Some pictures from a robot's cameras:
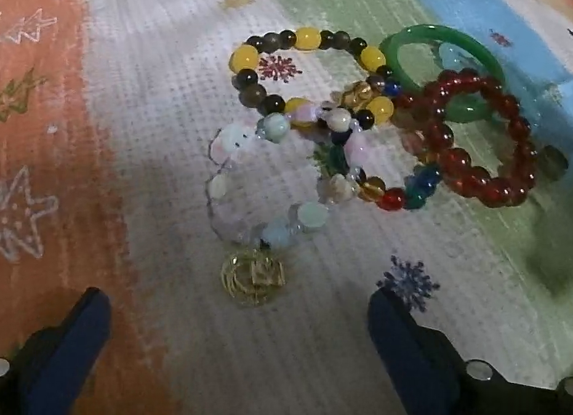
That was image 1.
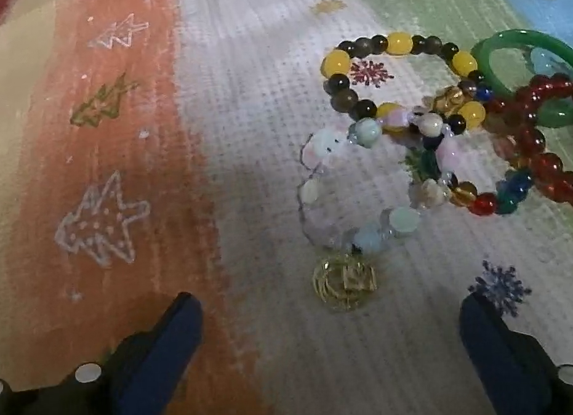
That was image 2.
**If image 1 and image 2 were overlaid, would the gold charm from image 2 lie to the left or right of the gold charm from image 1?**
right

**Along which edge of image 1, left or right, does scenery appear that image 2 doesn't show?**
right

